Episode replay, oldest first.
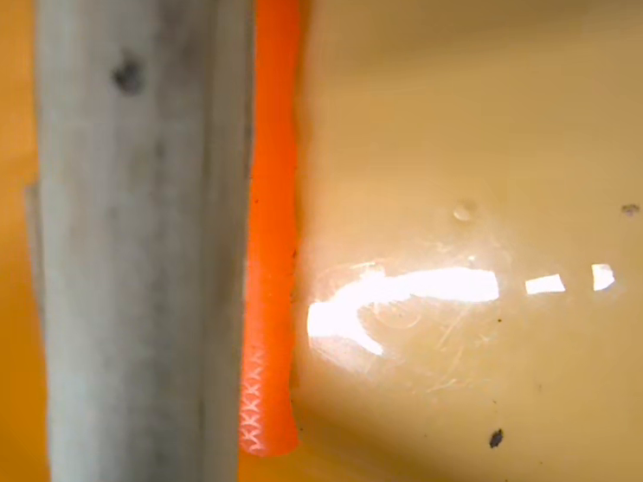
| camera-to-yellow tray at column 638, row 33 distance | 149 millimeters |
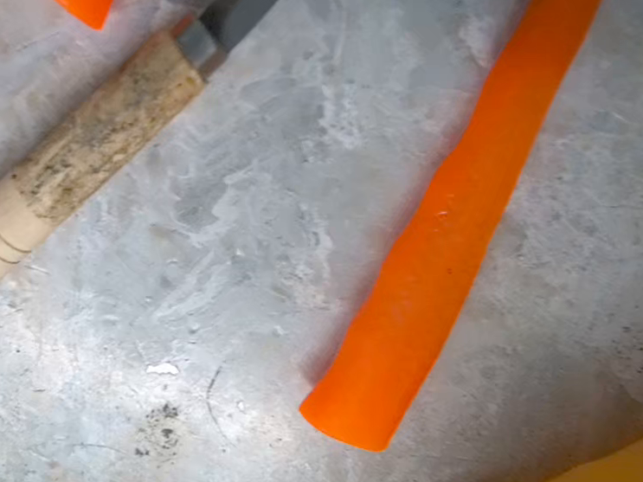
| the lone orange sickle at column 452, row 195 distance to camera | 186 millimeters |
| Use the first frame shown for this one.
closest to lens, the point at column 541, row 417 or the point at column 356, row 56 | The point at column 356, row 56 |
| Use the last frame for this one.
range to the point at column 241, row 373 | 212 millimeters |
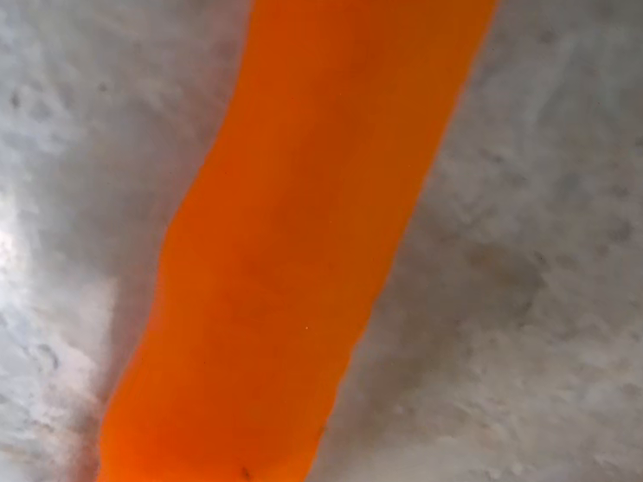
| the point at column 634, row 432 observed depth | 102 millimeters |
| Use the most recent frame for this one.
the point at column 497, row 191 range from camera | 72 millimeters |
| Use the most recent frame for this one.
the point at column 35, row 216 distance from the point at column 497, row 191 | 50 millimeters |
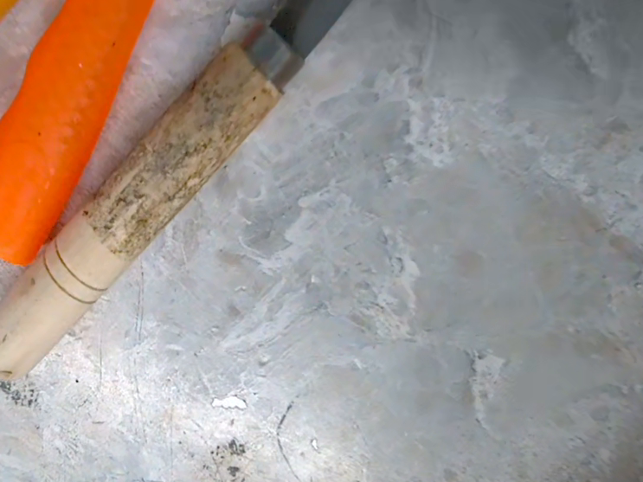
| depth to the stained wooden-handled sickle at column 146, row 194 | 160 millimeters |
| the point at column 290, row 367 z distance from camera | 200 millimeters |
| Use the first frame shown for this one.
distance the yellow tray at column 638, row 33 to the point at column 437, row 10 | 39 millimeters |
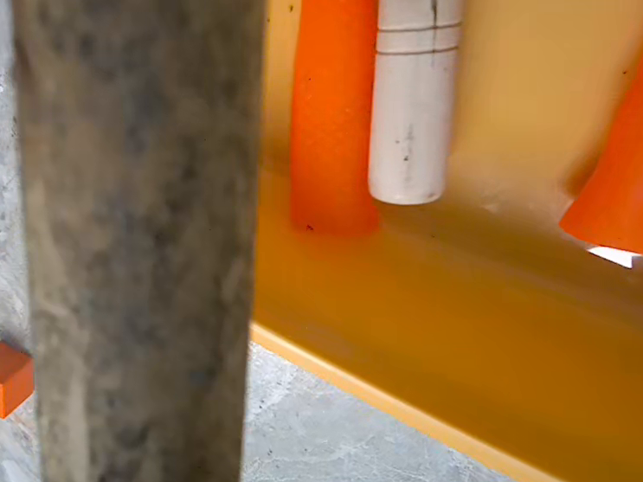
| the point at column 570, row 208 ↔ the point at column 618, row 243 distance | 15 millimeters |
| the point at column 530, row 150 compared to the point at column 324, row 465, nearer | The point at column 530, row 150 |
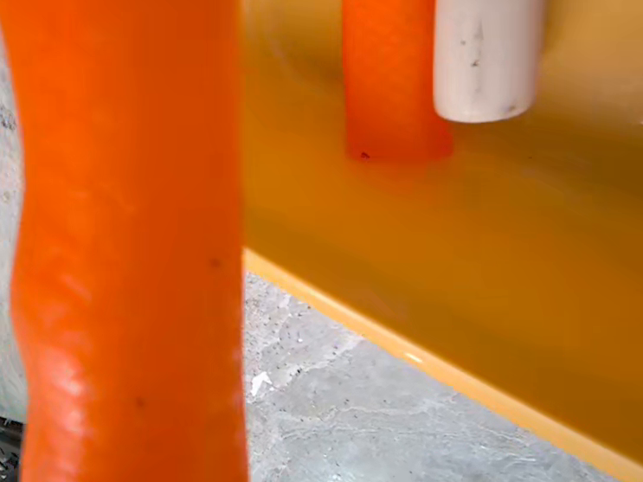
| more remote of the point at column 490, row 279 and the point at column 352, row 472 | The point at column 352, row 472 |
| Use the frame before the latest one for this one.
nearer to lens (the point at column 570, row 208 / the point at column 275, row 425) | The point at column 570, row 208 |
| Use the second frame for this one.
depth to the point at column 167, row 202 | 191 millimeters |
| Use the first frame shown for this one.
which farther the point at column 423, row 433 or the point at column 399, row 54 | The point at column 423, row 433 |
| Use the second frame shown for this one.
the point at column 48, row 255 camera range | 191 millimeters |
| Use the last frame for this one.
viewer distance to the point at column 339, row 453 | 307 millimeters |
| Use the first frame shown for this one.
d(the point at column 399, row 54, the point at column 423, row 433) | 103 millimeters |
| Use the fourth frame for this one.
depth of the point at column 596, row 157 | 185 millimeters |
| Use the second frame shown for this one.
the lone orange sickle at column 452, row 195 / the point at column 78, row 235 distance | 117 millimeters |
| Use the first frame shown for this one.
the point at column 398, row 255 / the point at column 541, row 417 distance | 58 millimeters |
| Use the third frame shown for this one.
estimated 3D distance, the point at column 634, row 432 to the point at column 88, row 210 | 85 millimeters |
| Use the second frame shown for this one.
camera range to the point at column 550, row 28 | 179 millimeters |
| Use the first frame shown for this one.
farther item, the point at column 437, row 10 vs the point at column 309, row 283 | The point at column 309, row 283 |
